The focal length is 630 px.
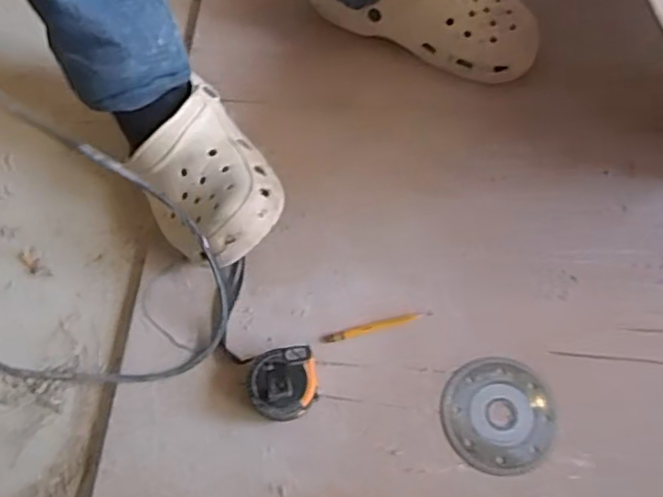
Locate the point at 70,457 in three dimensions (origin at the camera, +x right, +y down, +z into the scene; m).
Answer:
(-0.232, 0.186, 0.560)

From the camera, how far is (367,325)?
1.894 feet

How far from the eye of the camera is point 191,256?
0.585 meters

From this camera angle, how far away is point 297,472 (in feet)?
1.741

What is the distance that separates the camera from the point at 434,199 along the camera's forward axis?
0.658 meters

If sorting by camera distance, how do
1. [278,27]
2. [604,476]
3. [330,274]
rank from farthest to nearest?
[278,27]
[330,274]
[604,476]

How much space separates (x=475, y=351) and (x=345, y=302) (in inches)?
4.96

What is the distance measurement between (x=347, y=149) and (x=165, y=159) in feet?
0.687

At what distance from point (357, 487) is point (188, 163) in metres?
0.324

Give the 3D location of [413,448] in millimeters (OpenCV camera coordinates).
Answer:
(71, 171, 539)

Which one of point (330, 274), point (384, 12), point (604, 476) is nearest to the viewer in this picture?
point (604, 476)

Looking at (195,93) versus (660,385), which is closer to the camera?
(660,385)

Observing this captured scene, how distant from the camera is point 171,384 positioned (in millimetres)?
570

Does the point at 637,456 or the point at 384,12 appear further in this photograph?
the point at 384,12

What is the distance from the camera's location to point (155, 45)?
57.0 centimetres

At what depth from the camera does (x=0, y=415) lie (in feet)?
1.902

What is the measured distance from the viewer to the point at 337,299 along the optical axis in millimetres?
593

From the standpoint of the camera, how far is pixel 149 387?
570mm

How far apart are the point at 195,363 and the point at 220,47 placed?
1.241ft

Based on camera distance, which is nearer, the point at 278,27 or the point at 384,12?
the point at 384,12

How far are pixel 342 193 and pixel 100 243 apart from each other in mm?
255

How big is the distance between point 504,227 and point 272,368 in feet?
0.909

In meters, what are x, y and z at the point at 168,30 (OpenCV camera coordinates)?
(-0.152, -0.203, 0.586)
